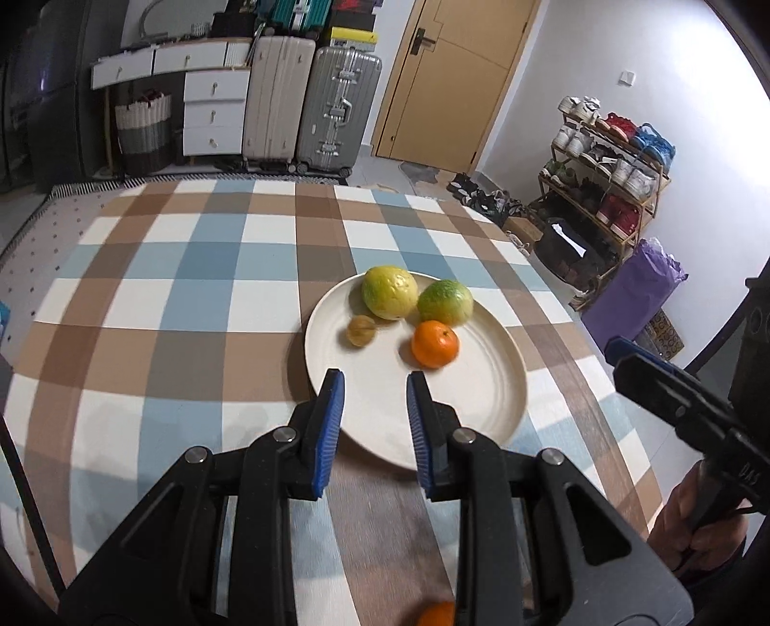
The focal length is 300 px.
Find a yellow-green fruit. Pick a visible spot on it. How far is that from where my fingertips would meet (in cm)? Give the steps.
Where the fingertips would meet: at (376, 378), depth ≈ 13.1 cm
Yellow-green fruit: at (389, 293), depth ≈ 25.0 cm
Ahead = object depth − fingertip depth = 25.0 − 13.1 = 11.9 cm
Right of the fingertips ≈ 1.1 cm
Down from the fingertips ≈ -4.2 cm
Total distance = √(ahead² + right² + down²) = √(11.9² + 1.1² + (-4.2)²) = 12.7 cm
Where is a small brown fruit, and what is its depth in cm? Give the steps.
Location: (361, 330)
Edge pixels: (353, 346), (368, 316)
Apparent size = √((368 − 353)² + (346 − 316)²) = 34 px
Physical size ≈ 2.7 cm
Depth = focal length × physical size / apparent size = 300 × 2.7 / 34 = 23.8 cm
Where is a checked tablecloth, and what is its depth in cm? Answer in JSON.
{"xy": [192, 308], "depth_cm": 23.2}
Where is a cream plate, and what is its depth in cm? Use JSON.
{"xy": [486, 399], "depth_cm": 24.4}
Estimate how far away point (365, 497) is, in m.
0.166
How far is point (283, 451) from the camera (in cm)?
7.4
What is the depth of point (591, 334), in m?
1.203
